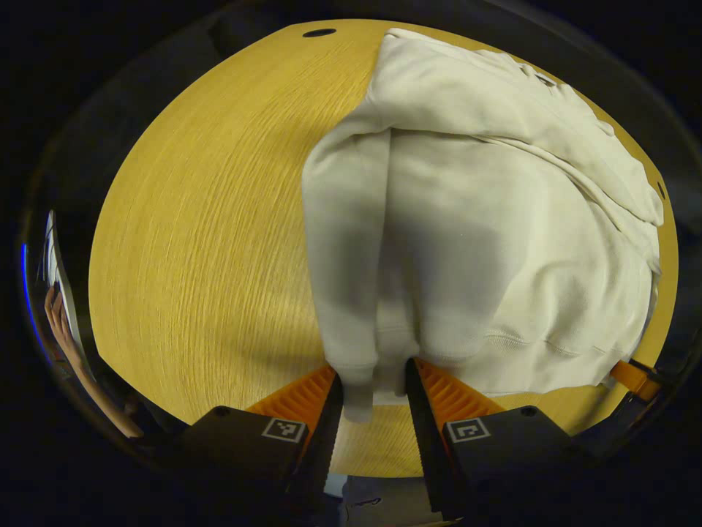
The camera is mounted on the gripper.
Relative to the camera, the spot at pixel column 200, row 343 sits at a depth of 20.0 cm.
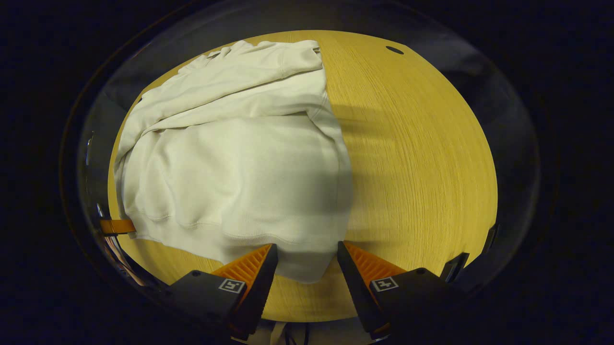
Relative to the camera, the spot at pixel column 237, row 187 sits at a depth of 13.5 cm.
